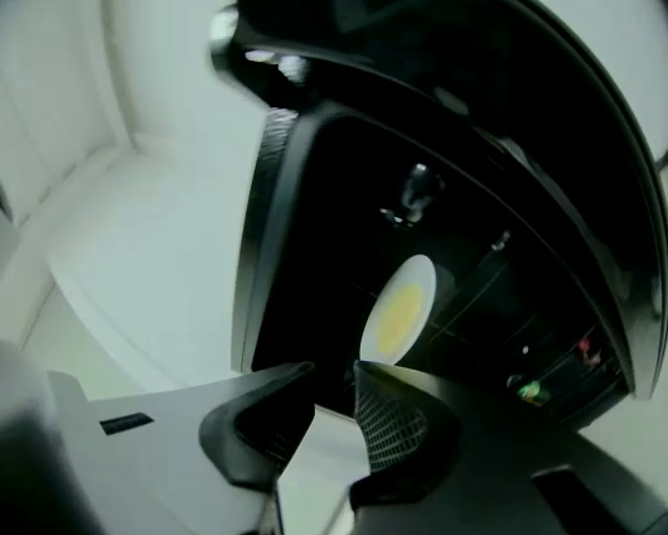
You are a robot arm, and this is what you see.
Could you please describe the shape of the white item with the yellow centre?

It looks like a flat oval, probably a round disc seen at an angle.

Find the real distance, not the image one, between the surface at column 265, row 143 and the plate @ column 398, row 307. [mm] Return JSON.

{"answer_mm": 204}

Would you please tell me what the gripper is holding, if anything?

The gripper doesn't appear to be holding anything, as there is a gap between its fingertips.

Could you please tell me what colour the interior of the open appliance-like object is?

Black

